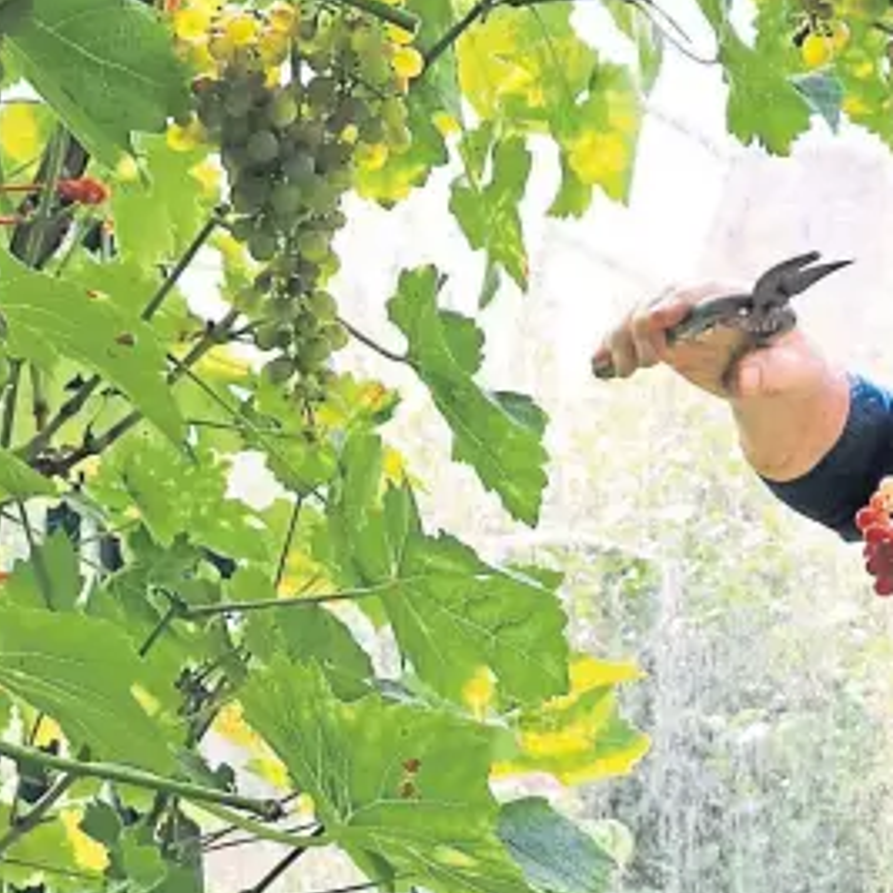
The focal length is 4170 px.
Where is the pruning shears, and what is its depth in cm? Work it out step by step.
Pixel: (750, 306)
Opposite edges: (597, 372), (851, 262)
Size in pixels = √((851 - 597)² + (372 - 262)²) = 277 px
Actual size ≈ 18.5 cm
Depth = focal length · actual size / size in pixels = 4170 · 18.5 / 277 = 278.5 cm
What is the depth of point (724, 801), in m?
3.558
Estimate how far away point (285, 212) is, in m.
1.769
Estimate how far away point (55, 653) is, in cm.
165.9
